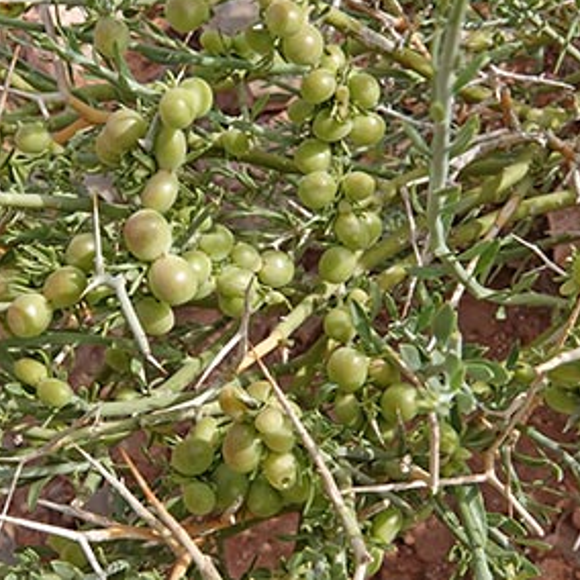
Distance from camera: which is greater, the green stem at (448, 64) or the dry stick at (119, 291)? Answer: the dry stick
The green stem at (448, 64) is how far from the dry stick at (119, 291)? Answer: ~0.098 m
